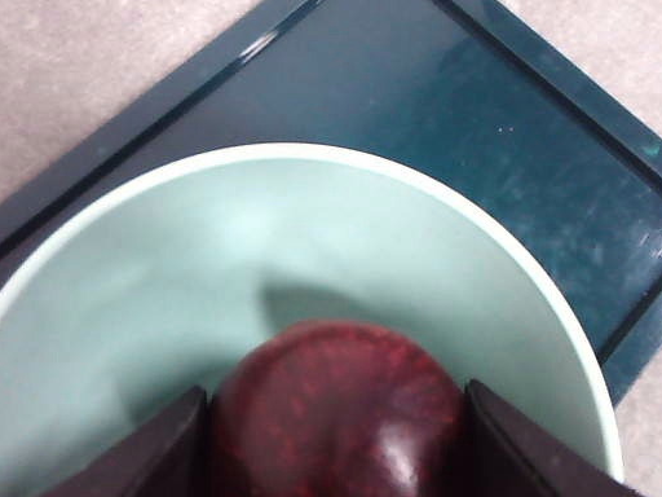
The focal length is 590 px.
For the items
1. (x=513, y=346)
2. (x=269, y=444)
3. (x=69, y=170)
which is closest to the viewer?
(x=269, y=444)

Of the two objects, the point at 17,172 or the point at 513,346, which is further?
the point at 17,172

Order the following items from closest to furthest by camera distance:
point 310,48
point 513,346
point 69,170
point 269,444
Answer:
point 269,444 < point 513,346 < point 69,170 < point 310,48

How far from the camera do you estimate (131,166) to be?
7.05 inches

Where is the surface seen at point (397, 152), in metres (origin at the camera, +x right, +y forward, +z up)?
(0.021, 0.187, 0.031)

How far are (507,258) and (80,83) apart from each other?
0.145 m

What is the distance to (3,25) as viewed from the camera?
192 millimetres

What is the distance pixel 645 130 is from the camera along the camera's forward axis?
19.1 cm

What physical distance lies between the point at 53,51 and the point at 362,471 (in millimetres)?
168

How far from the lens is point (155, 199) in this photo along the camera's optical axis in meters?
0.120

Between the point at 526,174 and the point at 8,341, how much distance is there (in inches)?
5.94

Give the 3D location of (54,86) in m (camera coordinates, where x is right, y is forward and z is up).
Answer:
(-0.086, 0.187, 0.051)

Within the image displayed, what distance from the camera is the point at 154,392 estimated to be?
150mm

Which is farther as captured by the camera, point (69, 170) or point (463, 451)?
point (69, 170)

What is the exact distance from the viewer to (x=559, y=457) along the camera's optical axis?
0.088 meters

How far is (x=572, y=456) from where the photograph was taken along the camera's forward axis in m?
0.088

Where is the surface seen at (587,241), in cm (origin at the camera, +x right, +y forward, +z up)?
(8.0, 18.2, 0.2)

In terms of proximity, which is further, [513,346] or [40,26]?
[40,26]

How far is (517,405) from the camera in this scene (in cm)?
12.5

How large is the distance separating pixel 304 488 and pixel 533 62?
16.2 centimetres

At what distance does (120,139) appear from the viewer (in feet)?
0.588

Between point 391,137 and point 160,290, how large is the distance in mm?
90
